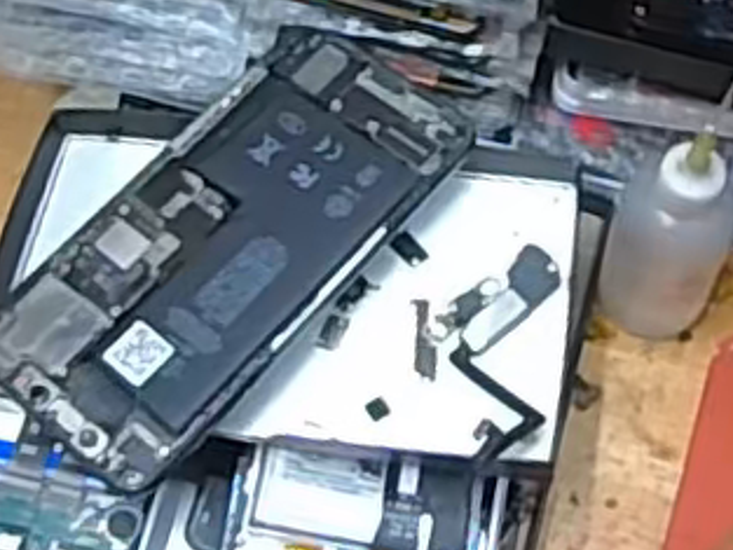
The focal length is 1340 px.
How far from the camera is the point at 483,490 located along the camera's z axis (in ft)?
1.32

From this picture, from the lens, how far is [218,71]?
0.44 meters

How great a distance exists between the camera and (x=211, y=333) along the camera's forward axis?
0.39 metres

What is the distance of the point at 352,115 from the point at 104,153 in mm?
88

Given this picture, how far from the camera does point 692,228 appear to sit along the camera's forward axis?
411mm

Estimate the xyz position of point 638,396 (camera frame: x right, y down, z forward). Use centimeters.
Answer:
(9.0, 3.9, 45.3)

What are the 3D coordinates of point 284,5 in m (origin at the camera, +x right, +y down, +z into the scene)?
(-0.028, -0.091, 0.442)

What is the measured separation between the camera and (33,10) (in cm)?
44.4

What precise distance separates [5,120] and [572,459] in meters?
0.24

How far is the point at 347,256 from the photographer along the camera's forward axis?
403 millimetres

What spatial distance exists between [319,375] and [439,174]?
72 millimetres

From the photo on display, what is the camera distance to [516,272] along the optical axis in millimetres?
415

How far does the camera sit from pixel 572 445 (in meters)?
0.44

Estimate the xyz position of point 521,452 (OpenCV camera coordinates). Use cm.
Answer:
(4.3, 4.9, 38.7)

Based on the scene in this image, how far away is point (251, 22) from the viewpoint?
1.461 ft
